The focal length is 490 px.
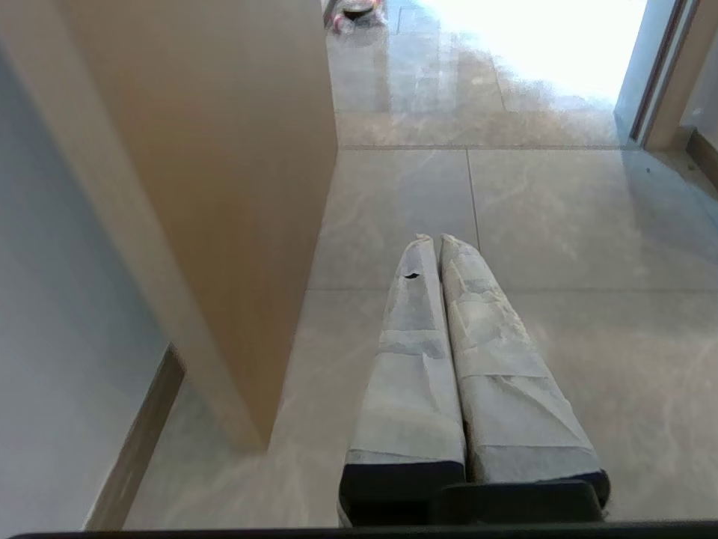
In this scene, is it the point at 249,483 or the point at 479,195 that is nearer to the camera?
the point at 249,483

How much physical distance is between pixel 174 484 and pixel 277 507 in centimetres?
18.1

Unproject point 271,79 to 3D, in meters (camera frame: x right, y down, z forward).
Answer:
(-0.150, -0.331, 0.864)

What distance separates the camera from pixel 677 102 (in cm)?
135.1

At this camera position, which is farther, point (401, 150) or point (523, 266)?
point (401, 150)

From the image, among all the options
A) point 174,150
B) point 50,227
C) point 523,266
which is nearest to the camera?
point 174,150

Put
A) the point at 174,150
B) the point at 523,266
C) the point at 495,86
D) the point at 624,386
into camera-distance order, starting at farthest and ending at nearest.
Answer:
1. the point at 495,86
2. the point at 523,266
3. the point at 624,386
4. the point at 174,150

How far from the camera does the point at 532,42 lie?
7.125ft

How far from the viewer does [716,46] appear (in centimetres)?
124.9

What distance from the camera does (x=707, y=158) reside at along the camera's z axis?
134.4 centimetres

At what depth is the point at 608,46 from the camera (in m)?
2.095

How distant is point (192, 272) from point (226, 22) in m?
0.340

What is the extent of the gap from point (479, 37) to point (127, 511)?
2.259 meters

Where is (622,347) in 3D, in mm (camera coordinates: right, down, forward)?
(530, 157, 936)

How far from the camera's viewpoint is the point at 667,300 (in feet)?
3.337

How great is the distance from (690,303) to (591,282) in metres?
0.210

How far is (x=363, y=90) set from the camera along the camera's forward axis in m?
1.884

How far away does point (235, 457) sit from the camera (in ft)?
2.765

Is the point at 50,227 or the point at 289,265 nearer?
the point at 50,227

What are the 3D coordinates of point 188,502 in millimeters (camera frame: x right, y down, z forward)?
(-272, 374, 793)

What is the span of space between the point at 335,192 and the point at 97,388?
0.830 m

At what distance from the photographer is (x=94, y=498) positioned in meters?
0.732

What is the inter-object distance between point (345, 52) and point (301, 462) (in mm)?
1888
